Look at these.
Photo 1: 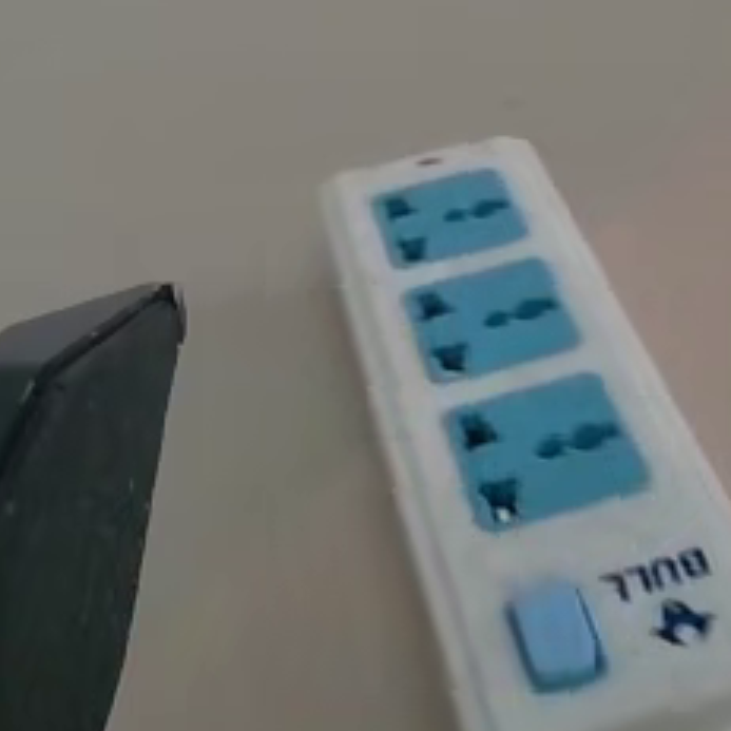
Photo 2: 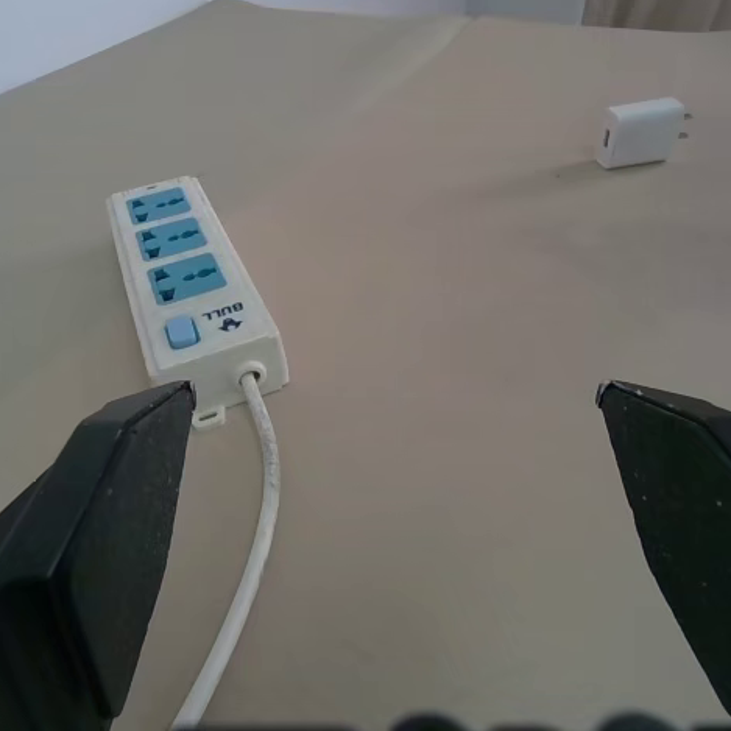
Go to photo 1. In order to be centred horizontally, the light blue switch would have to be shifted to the left.
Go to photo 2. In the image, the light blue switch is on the left.
